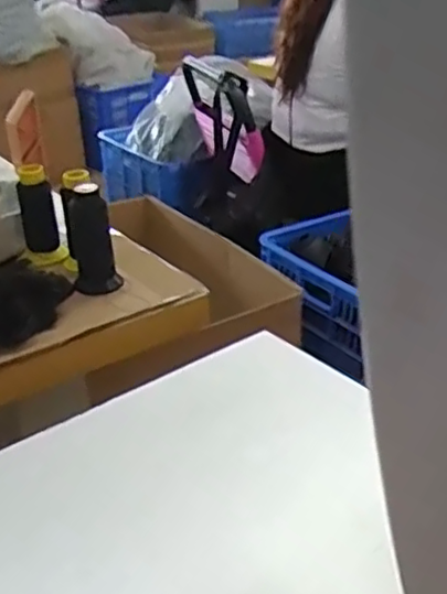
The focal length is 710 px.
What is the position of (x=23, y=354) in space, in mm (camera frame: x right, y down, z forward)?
(-212, 62, 752)

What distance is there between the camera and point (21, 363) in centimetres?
75.3

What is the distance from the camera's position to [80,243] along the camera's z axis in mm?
843

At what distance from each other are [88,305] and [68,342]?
0.072 metres

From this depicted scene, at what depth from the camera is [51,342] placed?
77.3 cm

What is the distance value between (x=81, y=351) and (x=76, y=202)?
170 millimetres

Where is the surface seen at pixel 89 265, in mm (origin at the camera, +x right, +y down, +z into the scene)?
(-158, -36, 849)

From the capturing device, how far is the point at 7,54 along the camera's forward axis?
2508mm

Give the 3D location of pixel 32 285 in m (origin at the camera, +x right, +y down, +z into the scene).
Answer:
(-0.205, -0.011, 0.768)

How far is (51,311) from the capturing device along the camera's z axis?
0.779 m

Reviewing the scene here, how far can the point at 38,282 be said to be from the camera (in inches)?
30.45

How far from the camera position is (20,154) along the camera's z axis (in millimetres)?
940

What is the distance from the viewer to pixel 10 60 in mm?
2555

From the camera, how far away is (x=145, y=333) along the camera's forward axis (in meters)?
0.859
